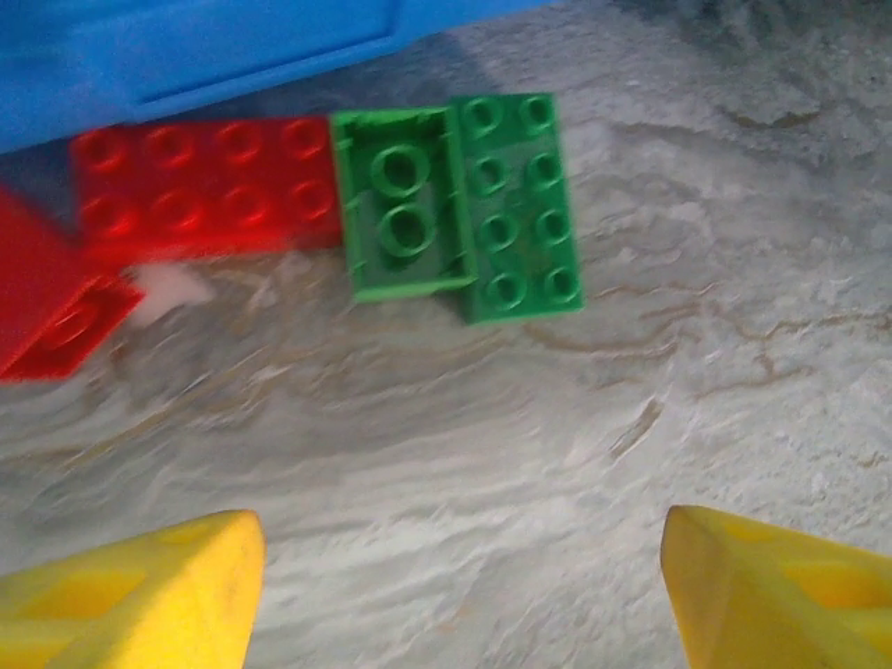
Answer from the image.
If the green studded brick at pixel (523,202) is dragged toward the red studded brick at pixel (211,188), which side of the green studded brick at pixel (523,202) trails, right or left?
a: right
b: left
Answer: a
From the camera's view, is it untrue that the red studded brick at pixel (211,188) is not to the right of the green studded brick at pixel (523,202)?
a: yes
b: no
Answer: b
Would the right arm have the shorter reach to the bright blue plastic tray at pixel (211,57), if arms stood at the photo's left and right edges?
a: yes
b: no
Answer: b
